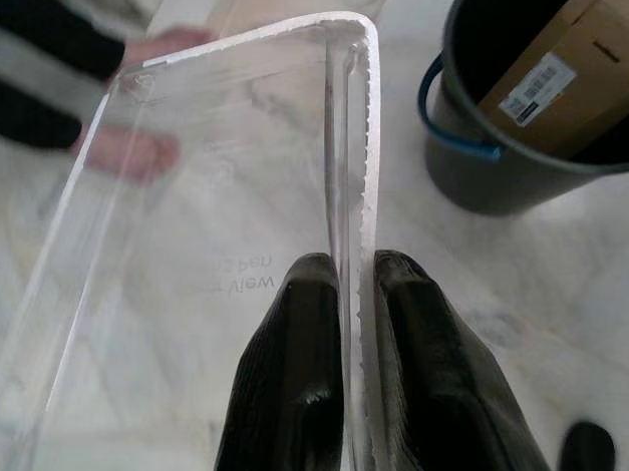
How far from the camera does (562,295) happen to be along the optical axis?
0.653m

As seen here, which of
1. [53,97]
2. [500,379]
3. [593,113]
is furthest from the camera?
[53,97]

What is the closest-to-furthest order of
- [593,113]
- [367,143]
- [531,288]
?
[367,143], [593,113], [531,288]

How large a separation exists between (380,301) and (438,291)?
1.2 centimetres

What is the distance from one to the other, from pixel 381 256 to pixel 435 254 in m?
0.620

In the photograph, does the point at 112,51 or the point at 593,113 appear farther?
the point at 112,51

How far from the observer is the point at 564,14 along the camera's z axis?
20.46 inches

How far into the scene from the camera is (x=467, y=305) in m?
0.659

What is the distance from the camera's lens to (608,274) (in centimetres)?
65.7

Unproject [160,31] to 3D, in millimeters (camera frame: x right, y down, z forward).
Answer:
(-324, -427, 851)

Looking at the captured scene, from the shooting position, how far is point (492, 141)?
43.3 cm

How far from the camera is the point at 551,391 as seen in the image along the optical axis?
627 mm

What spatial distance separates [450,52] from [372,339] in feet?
1.451

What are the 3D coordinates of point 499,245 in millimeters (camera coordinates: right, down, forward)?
(308, 16, 678)

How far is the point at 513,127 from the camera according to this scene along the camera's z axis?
0.631m

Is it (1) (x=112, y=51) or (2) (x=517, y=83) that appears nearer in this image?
(2) (x=517, y=83)

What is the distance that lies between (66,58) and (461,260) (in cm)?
80.4

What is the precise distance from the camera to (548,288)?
2.154ft

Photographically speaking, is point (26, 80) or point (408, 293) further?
point (26, 80)

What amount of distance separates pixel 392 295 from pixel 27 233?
33.64 inches

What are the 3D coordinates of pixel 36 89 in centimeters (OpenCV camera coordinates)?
(-57.9, -30.4, 85.1)

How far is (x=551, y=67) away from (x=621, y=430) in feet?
1.802

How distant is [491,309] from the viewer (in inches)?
25.78
